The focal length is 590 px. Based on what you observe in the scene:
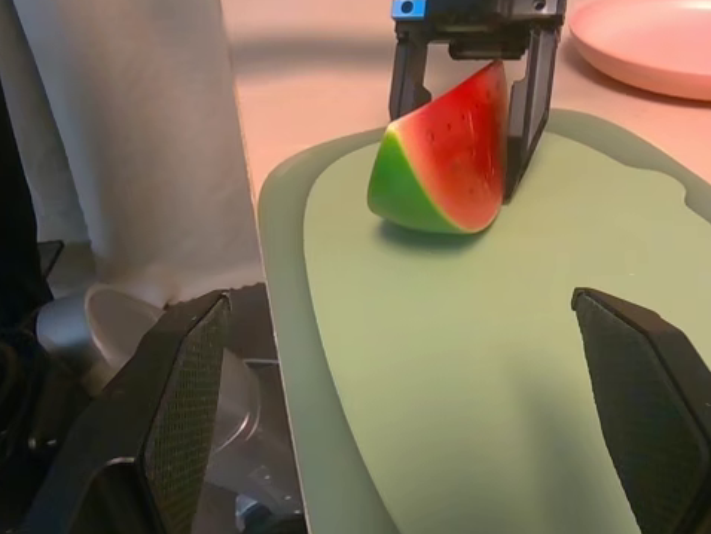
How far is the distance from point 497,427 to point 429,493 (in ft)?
0.106

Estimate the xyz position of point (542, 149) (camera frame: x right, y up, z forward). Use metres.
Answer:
(0.105, 0.066, 0.329)

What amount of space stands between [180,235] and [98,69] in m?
0.358

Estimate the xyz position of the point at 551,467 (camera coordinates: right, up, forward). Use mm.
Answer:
(59, -61, 177)

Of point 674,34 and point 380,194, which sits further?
point 674,34

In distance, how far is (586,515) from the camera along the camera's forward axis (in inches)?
6.50

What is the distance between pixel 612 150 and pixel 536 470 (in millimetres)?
211

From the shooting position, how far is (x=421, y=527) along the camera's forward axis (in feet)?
0.548

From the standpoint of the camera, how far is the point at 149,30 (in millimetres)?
970

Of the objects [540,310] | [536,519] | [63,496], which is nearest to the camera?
[63,496]

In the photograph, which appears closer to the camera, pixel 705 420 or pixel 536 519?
pixel 705 420

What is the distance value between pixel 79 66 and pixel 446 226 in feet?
3.191

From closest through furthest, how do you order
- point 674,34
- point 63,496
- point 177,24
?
1. point 63,496
2. point 674,34
3. point 177,24

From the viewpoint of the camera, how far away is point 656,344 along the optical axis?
98mm

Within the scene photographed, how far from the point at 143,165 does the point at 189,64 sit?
231 mm

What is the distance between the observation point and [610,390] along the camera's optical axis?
11.1cm

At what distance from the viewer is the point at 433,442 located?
0.615ft

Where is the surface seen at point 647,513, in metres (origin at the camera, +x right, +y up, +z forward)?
(0.047, -0.040, 0.093)

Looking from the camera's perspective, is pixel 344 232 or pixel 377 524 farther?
pixel 344 232

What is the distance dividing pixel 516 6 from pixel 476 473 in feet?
0.715

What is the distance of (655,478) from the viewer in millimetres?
92

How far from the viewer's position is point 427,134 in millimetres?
246

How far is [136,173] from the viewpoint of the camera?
1.136 m
